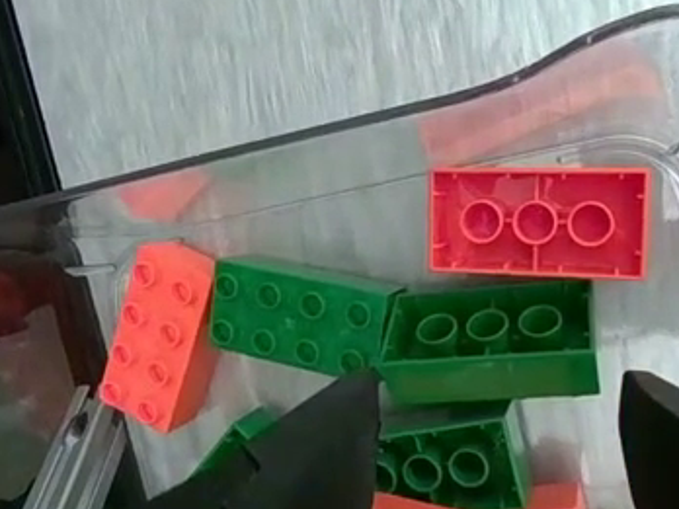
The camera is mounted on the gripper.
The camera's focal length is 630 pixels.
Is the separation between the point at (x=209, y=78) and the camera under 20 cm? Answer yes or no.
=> no
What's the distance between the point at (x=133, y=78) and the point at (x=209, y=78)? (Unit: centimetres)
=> about 3 cm
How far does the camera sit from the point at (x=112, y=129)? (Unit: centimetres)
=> about 27 cm
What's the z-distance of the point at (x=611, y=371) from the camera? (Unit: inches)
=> about 8 in
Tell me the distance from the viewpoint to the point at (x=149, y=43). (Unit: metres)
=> about 0.26 m
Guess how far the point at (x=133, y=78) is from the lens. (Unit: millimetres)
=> about 266 mm
